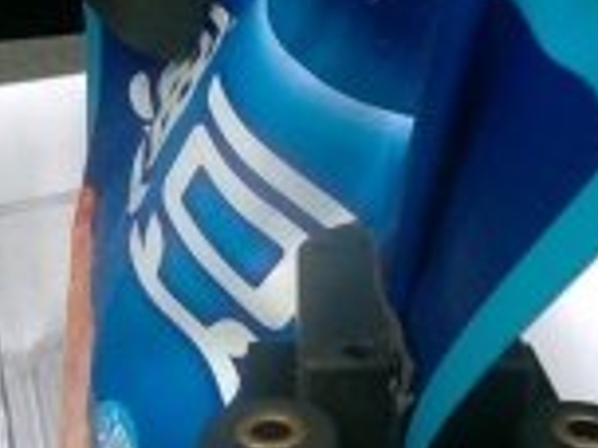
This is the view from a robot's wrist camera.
What's the length of the vector from the spot at (572, 347) to the spot at (548, 446) in meters? Answer: Best guess: 0.304 meters.
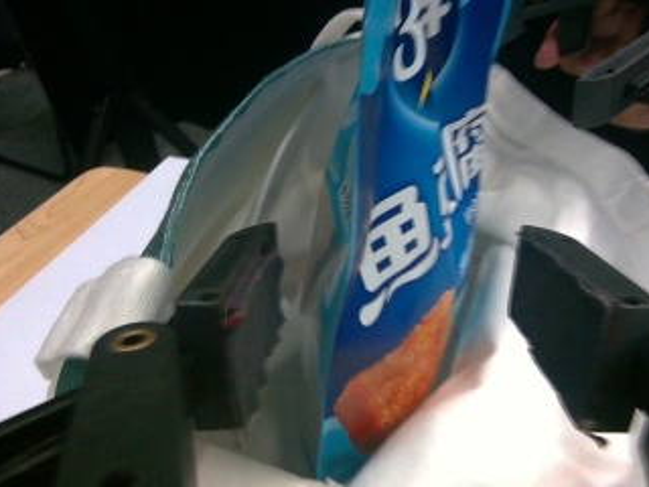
What's the length of the vector from the spot at (439, 149) to the spot at (499, 315) in meters? Answer: Best guess: 0.113 meters.
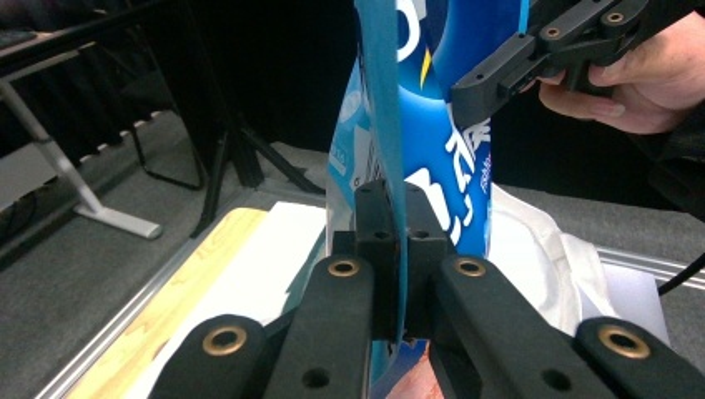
What's the length of the vector from the spot at (163, 112) to the spot at (205, 24) in meters? Answer: Best guess: 1.362 meters.
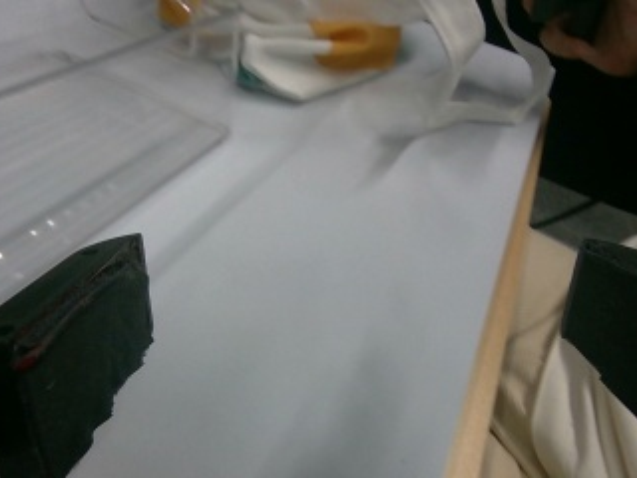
What's the length of the vector from the spot at (194, 421) to the spot at (32, 72) in meters? Answer: Best guess: 0.266 meters.
